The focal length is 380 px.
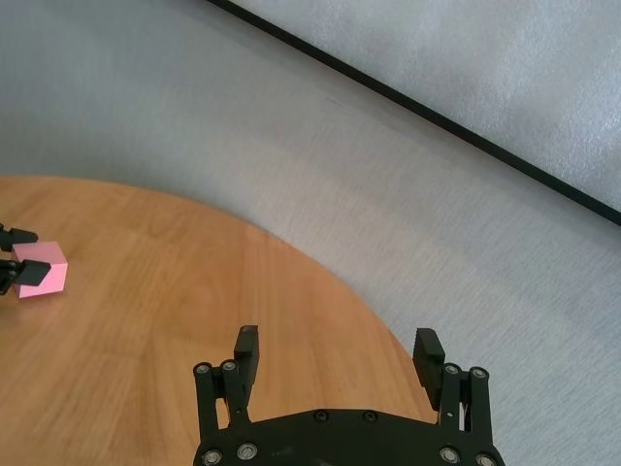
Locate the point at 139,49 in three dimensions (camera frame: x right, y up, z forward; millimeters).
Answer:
(-246, 265, 544)

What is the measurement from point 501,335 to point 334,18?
1.424ft

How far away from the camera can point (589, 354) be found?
18.09 inches

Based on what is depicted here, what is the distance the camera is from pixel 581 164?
0.38 metres

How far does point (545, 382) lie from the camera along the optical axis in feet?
1.60

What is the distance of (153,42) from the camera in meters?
0.53

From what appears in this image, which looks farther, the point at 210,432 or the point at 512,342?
the point at 512,342

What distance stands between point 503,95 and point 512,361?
0.33 metres

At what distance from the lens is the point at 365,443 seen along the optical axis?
0.10m

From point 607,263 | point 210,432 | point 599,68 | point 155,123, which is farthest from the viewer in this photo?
point 155,123

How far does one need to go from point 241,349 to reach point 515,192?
39.7 cm

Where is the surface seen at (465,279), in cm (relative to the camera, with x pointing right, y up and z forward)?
(19.6, -5.6, 48.4)

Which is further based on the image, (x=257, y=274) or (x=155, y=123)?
(x=155, y=123)

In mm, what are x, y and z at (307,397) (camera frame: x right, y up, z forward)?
(-3, -145, 342)

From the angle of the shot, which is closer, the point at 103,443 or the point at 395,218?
the point at 103,443

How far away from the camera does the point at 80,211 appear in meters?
0.42

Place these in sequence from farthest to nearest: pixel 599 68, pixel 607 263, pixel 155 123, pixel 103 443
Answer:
pixel 155 123
pixel 607 263
pixel 599 68
pixel 103 443

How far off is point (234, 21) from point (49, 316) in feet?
1.30

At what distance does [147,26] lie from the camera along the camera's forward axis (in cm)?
52.6

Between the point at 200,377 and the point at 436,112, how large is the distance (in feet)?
1.25

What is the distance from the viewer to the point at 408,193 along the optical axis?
47.6cm

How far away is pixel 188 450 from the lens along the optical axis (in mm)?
260

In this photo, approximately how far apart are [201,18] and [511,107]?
0.40 metres
